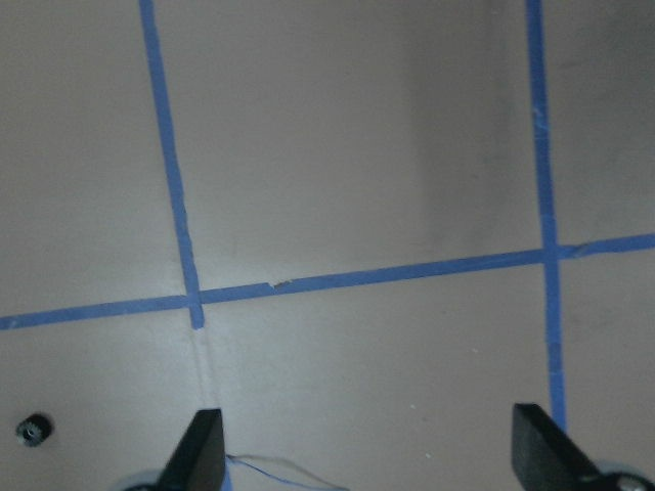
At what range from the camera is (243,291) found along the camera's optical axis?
335 mm

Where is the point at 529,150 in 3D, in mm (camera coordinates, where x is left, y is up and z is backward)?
(-130, 62, -309)

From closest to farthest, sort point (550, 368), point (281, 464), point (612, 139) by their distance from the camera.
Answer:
point (612, 139)
point (550, 368)
point (281, 464)

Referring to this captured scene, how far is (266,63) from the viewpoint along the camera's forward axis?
310 mm

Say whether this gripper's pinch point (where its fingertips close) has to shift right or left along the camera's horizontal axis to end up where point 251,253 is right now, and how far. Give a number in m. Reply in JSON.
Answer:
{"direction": "left", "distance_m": 0.066}

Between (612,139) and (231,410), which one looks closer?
(612,139)

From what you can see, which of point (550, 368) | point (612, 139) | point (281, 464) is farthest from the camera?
point (281, 464)

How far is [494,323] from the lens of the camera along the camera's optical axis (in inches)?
12.92

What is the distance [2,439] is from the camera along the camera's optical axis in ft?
1.20

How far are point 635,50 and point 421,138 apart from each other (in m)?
0.14

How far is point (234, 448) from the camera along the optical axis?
35.5 cm

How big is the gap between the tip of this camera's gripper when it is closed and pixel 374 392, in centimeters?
18.9

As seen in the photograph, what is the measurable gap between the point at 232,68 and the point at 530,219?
0.22 meters

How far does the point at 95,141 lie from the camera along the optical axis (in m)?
0.33

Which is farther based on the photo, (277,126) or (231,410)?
(231,410)

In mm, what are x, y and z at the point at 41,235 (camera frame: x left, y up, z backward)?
(205, 7, -338)

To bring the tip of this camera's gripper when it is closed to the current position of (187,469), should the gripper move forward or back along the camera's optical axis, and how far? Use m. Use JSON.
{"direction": "back", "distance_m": 0.049}

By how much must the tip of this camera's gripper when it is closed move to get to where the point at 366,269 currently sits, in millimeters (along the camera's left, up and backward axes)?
(-14, 41, -168)

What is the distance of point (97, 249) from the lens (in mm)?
337

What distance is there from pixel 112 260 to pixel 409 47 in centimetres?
24.9

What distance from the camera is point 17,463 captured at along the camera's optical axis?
0.37m

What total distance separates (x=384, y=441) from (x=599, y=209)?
219 mm

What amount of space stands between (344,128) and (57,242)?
0.22m

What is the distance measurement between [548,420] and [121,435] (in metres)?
0.33

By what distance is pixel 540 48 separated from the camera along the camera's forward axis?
0.980 feet

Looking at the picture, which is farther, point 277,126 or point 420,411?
point 420,411

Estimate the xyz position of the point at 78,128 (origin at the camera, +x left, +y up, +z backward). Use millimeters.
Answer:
(172, 80, -325)
